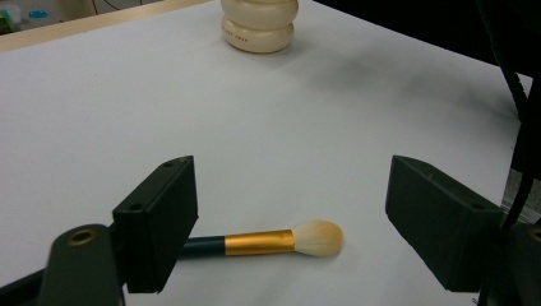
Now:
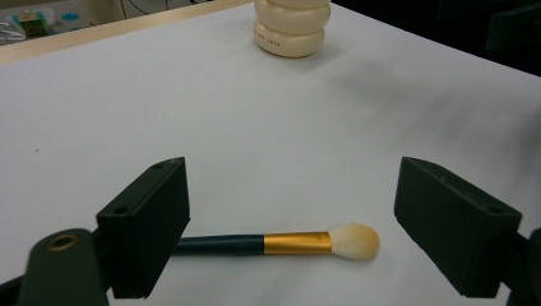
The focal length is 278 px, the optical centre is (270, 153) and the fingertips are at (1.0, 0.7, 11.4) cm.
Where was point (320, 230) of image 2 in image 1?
[284, 228]
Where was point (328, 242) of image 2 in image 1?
[291, 241]
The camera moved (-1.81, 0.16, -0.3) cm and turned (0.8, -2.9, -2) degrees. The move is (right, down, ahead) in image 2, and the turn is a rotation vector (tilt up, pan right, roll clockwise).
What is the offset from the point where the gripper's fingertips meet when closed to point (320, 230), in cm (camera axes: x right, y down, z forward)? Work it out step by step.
In image 1: (284, 228)
Lens distortion: small
Without the rotation = (284, 228) rotated by (-0.8, 2.9, 2) degrees = (296, 233)
Shift in x = 296 − 320 = -24 px
Pixels from centre = 296 − 270 = 26 px
Depth = (focal length × move right − pixels from centre × move ahead) ÷ shift = (278 × (-1.81) − 26 × (-0.3)) ÷ (-24) = (-503.18 − (-7.8)) ÷ (-24) = -495.38 ÷ (-24) = 20.6 cm
Right of the camera = (x − centre x) × depth ÷ focal length = (320 − 270) × 20.6 ÷ 278 = 3.7 cm
Down from the camera = (y − centre y) × depth ÷ focal length = (230 − 153) × 20.6 ÷ 278 = 5.7 cm
Offset = (right, down, depth) − fingertips = (3.7, 5.7, 20.6) − (1.0, 0.7, 11.4) = (2.7, 5.0, 9.2) cm
Between the fingers? no
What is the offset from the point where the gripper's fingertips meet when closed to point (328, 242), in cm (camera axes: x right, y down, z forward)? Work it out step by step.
In image 1: (291, 241)
Lens distortion: small
Without the rotation = (291, 241) rotated by (-0.8, 2.9, 2) degrees = (302, 247)
Shift in x = 302 − 328 = -26 px
Pixels from centre = 302 − 270 = 32 px
Depth = (focal length × move right − pixels from centre × move ahead) ÷ shift = (278 × (-1.81) − 32 × (-0.3)) ÷ (-26) = (-503.18 − (-9.6)) ÷ (-26) = -493.58 ÷ (-26) = 19.0 cm
Right of the camera = (x − centre x) × depth ÷ focal length = (328 − 270) × 19.0 ÷ 278 = 4.0 cm
Down from the camera = (y − centre y) × depth ÷ focal length = (242 − 153) × 19.0 ÷ 278 = 6.1 cm
Offset = (right, down, depth) − fingertips = (4.0, 6.1, 19.0) − (1.0, 0.7, 11.4) = (3.0, 5.4, 7.6) cm
Between the fingers? no
